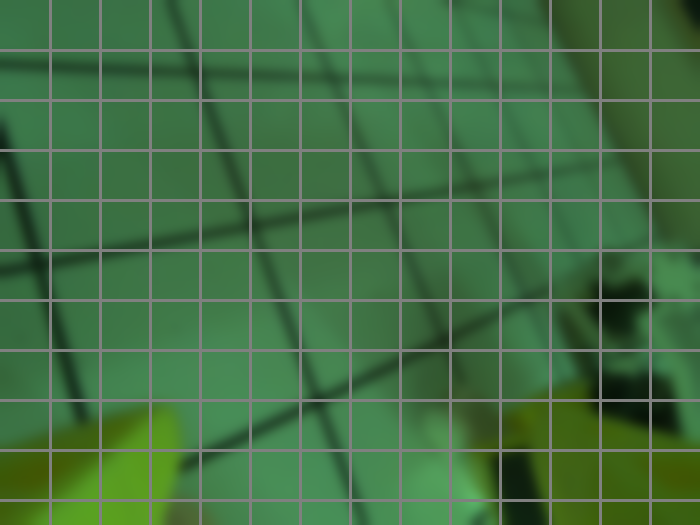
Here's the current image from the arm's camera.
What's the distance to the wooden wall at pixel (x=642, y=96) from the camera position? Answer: Around 55.8 cm.
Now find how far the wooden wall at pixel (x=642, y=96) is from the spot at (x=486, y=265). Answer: Around 41.0 cm.
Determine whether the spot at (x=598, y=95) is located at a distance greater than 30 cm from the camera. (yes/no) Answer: Yes.
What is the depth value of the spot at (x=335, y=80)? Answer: Around 31.9 cm.
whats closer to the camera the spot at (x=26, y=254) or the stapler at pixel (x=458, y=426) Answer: The spot at (x=26, y=254).
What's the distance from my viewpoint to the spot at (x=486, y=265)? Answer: Around 33.5 cm.
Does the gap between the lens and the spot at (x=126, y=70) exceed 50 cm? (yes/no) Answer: No.
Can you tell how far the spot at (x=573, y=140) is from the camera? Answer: Around 48.8 cm.
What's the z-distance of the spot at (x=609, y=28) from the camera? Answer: Around 57.3 cm.
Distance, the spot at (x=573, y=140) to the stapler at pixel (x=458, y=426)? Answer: Around 38.8 cm.
